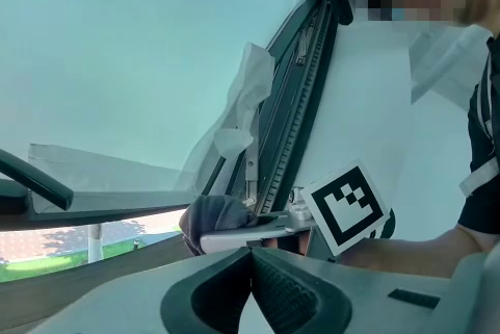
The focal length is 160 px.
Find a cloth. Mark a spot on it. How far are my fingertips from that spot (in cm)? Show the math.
Where the fingertips would meet: pixel (258, 241), depth ≈ 11.0 cm
Cloth: pixel (216, 216), depth ≈ 17.5 cm
Ahead = object depth − fingertip depth = 17.5 − 11.0 = 6.5 cm
Right of the fingertips ≈ -4.4 cm
Down from the fingertips ≈ 0.1 cm
Total distance = √(ahead² + right² + down²) = √(6.5² + (-4.4)² + 0.1²) = 7.8 cm
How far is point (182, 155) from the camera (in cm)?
31.0
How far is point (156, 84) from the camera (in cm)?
19.0
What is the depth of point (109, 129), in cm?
16.2
